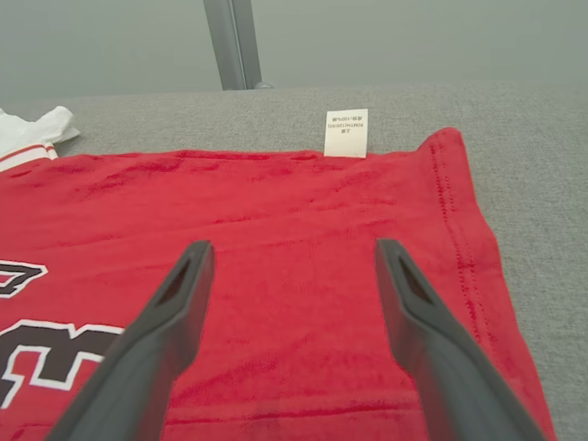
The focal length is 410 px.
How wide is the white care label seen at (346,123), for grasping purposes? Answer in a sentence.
My estimate is 26 mm.
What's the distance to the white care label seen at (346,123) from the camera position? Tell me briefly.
256 mm.
